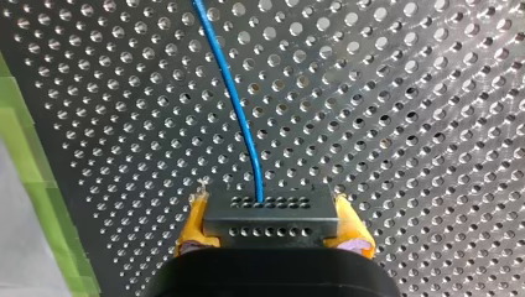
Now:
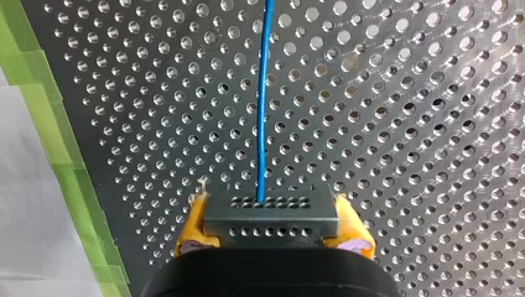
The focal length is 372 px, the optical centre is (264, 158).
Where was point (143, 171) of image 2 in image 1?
[113, 191]
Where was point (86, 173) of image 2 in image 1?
[57, 191]
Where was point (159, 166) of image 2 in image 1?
[129, 187]
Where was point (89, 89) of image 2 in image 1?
[60, 115]
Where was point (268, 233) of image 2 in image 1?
moved
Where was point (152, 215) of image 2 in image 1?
[123, 232]
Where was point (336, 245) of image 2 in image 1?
on the gripper
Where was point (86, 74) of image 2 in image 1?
[56, 102]
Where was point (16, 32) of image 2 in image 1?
out of view
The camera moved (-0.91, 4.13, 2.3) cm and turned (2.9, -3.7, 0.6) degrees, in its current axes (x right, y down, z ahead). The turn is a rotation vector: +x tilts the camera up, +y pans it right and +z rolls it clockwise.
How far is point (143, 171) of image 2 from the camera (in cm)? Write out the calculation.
In image 1: (113, 191)
Lens distortion: small
With the camera's turn undone = (113, 191) rotated by (-2.9, 3.7, -0.6) degrees = (140, 211)
Shift in y = 211 - 171 = 40 px
Pixels from centre = 211 - 158 = 53 px
Depth = (focal length × move down - pixels from centre × move ahead) / shift = (372 × 4.13 - 53 × 2.3) / 40 = (1536.36 - 121.9) / 40 = 1414.46 / 40 = 35.4 cm
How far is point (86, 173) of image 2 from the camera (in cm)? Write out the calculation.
In image 1: (57, 191)
Lens distortion: small
With the camera's turn undone = (57, 191) rotated by (-2.9, 3.7, -0.6) degrees = (87, 211)
Shift in y = 211 - 173 = 38 px
Pixels from centre = 211 - 158 = 53 px
Depth = (focal length × move down - pixels from centre × move ahead) / shift = (372 × 4.13 - 53 × 2.3) / 38 = (1536.36 - 121.9) / 38 = 1414.46 / 38 = 37.2 cm
